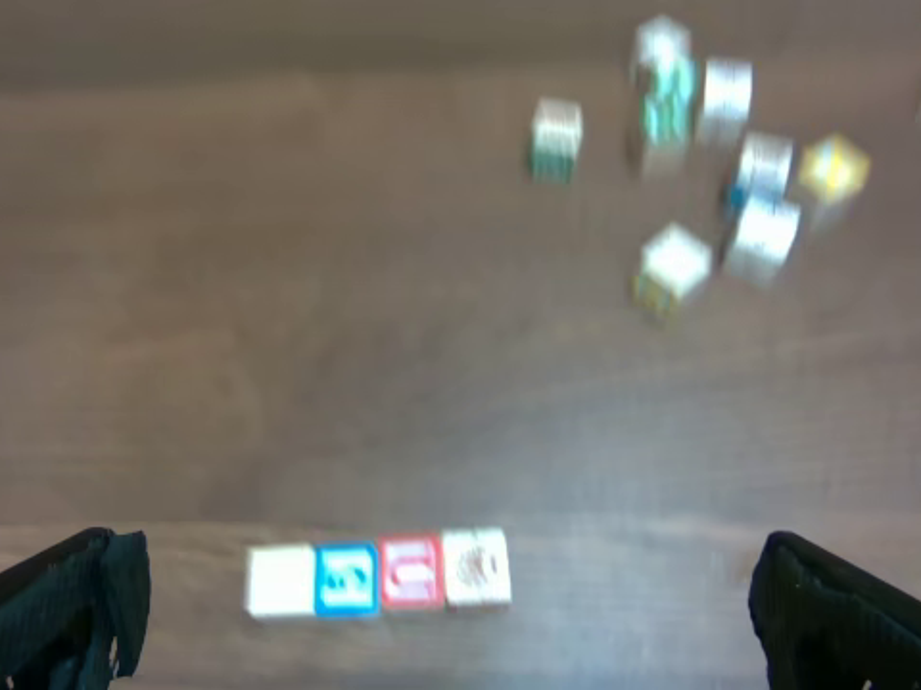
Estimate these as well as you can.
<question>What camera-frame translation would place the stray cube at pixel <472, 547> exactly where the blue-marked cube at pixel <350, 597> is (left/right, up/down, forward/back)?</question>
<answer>Left by 0.056 m / down by 0.021 m / back by 0.006 m.</answer>
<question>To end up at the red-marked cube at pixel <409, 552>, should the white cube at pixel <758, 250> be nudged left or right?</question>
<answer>Left.</answer>
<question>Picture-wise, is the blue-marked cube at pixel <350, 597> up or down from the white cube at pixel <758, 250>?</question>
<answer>Down.</answer>
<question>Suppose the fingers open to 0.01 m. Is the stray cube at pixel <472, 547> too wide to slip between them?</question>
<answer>Yep.</answer>
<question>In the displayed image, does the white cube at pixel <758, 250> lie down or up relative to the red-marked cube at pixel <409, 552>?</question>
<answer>Up.</answer>
